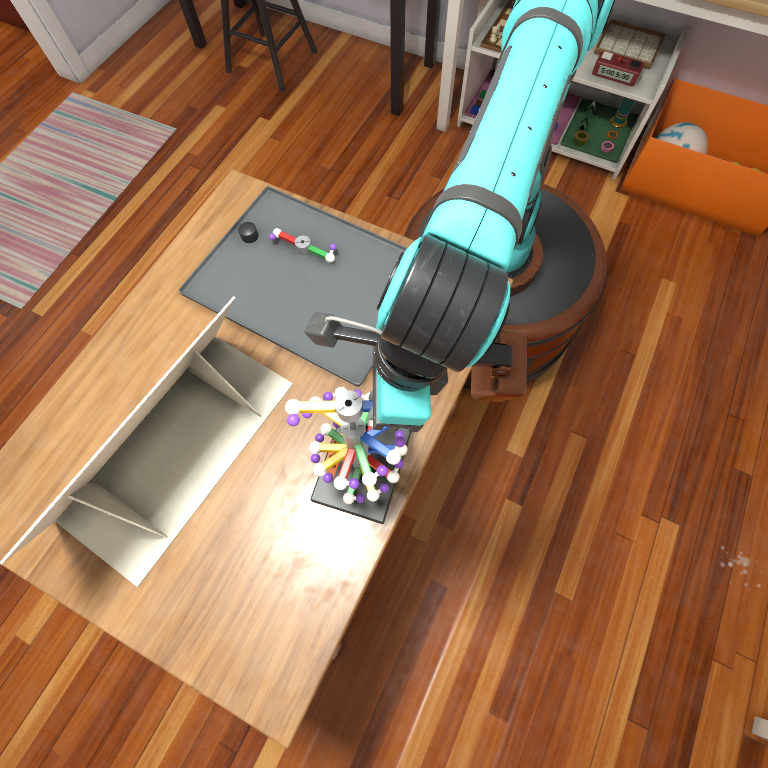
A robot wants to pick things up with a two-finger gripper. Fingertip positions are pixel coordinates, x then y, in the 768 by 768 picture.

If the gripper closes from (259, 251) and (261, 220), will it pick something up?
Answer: No

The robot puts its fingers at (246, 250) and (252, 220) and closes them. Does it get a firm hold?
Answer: Yes

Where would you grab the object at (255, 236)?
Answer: [[237, 239], [262, 230]]

